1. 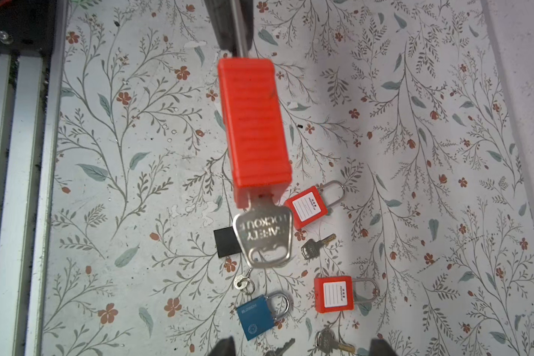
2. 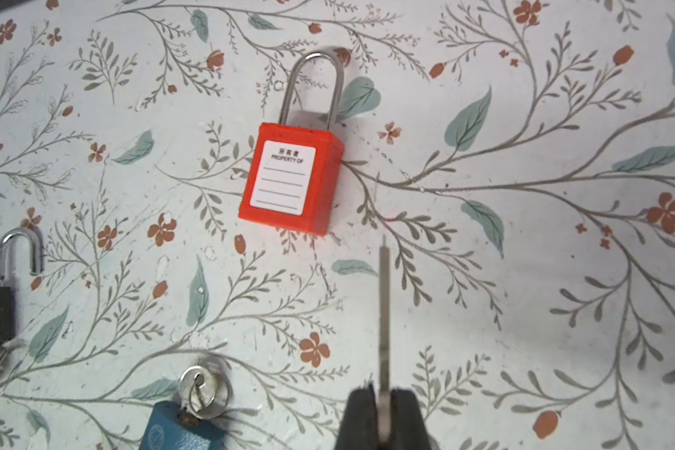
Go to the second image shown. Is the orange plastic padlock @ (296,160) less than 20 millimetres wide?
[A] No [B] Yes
A

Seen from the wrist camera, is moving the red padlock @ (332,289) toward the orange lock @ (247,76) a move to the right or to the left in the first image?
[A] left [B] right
A

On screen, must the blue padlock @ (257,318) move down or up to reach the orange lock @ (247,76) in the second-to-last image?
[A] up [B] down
A

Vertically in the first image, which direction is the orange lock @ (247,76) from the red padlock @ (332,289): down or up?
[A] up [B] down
A

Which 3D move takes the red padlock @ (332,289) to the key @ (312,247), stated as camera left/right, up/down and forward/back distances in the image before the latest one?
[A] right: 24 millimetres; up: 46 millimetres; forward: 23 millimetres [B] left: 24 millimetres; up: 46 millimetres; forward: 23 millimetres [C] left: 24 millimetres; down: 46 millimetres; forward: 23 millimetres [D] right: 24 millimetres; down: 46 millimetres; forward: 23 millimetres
B

